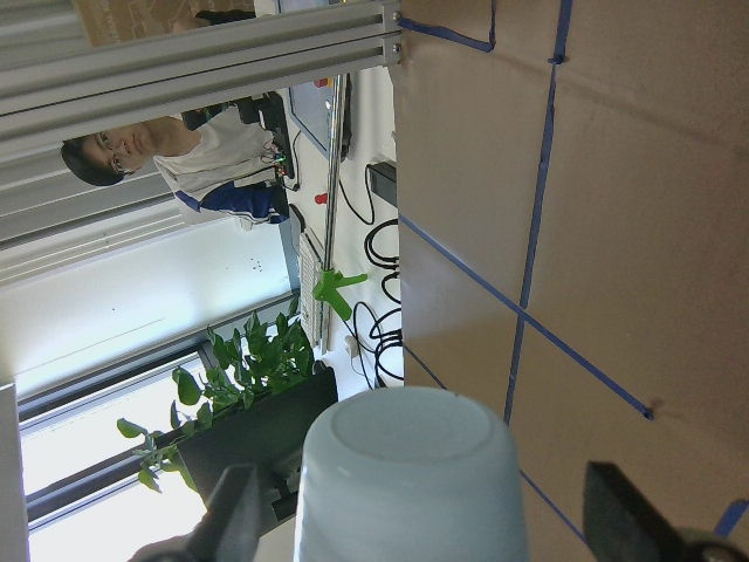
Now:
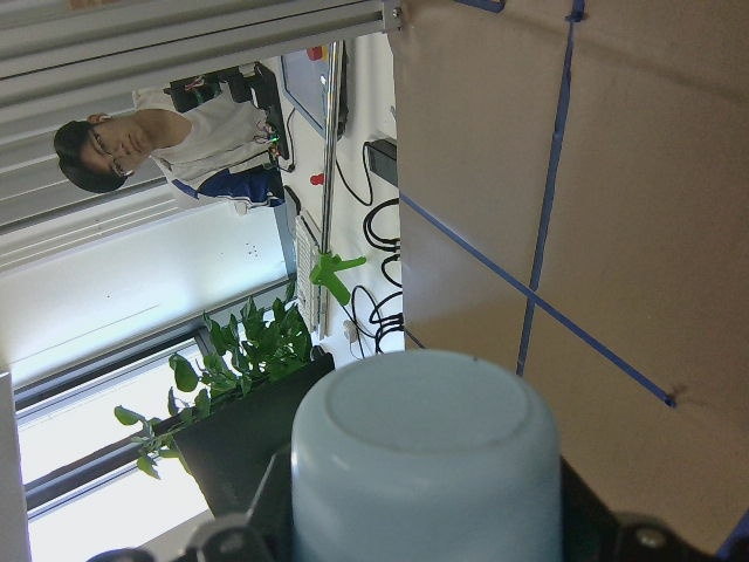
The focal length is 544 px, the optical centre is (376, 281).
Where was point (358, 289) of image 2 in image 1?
[360, 305]
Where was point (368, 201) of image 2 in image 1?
[369, 221]
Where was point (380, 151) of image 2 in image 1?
[381, 173]
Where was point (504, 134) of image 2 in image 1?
[495, 162]
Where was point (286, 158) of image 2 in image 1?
[291, 177]
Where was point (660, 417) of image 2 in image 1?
[640, 429]
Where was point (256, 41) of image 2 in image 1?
[266, 75]
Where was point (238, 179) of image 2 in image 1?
[241, 193]
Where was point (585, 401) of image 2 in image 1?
[572, 414]
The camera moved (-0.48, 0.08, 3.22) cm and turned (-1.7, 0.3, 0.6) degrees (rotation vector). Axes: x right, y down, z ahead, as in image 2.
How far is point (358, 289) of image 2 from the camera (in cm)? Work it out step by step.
Same point in image 1: (360, 305)
Lens distortion: small
Without the rotation = (360, 305) rotated by (1.7, -0.3, -0.6) degrees = (357, 289)
Parallax in x = 357 - 358 = -1 px, too small to triangulate
Depth ≈ 118.2 cm
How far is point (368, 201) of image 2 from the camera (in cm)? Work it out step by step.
Same point in image 1: (369, 221)
Lens distortion: small
Without the rotation = (369, 221) rotated by (1.7, -0.3, -0.6) degrees = (365, 205)
Parallax in y = 205 - 201 = 4 px, too small to triangulate
Depth ≈ 96.2 cm
